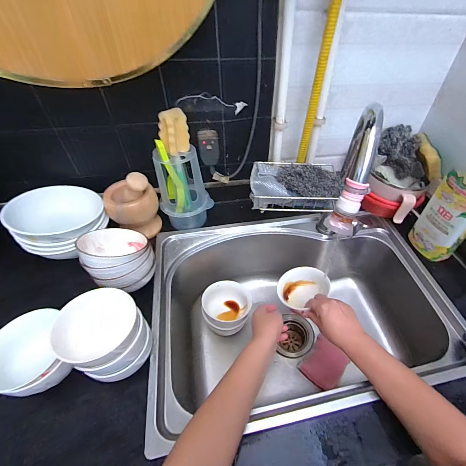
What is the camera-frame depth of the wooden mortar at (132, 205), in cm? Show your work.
Edges: (118, 181), (153, 238)
True size parallel to the image plane ≈ 14.5 cm
Size in the image = √((153 − 118)² + (238 − 181)²) = 67 px
Focal length ≈ 270 px
Depth = focal length × true size / size in the image = 270 × 14.5 / 67 = 58.4 cm
